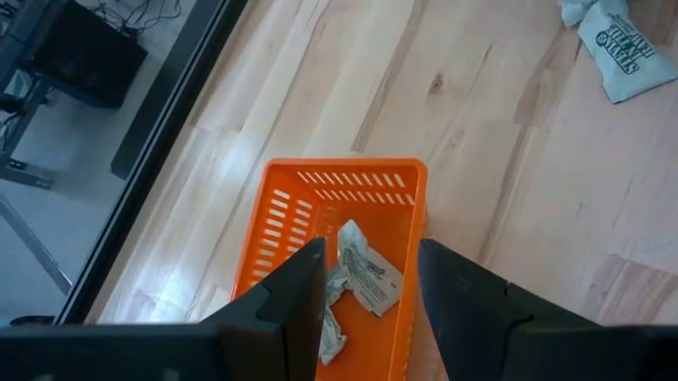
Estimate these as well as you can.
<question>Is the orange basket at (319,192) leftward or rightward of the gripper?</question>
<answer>Left</answer>
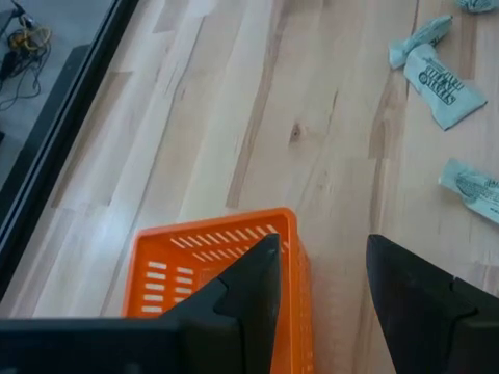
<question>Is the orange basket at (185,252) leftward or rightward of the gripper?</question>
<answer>Left</answer>
